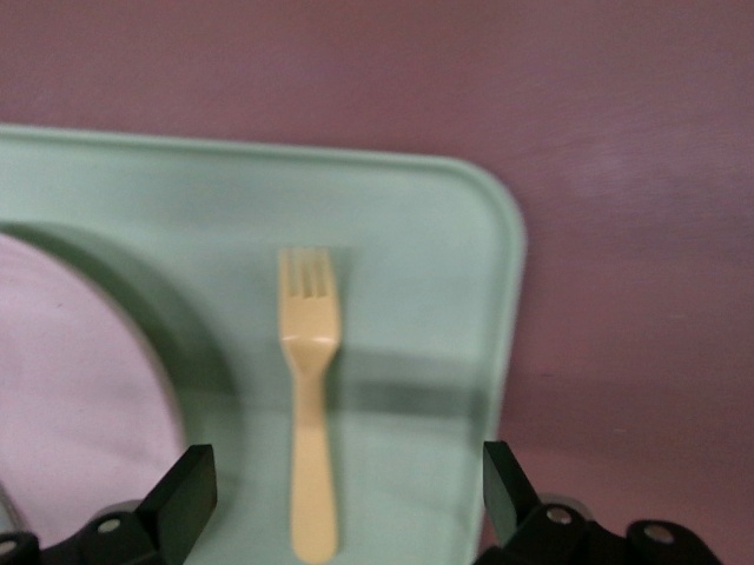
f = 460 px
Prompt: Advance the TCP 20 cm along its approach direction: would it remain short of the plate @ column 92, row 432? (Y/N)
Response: N.

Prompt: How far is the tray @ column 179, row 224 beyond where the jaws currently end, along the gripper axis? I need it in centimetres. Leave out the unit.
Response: 4.6

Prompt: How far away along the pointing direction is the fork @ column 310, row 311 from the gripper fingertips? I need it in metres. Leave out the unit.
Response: 0.040

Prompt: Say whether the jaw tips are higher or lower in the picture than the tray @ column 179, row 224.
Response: Lower.

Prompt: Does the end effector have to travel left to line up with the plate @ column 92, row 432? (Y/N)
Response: Y.

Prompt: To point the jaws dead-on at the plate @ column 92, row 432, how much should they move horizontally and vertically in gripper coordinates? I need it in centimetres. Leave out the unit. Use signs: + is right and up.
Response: [-13.4, -2.3]

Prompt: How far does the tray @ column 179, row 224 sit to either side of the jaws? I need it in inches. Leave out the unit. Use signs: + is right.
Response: -3.0

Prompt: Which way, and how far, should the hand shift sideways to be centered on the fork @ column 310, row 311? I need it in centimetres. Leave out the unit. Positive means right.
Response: -1.9

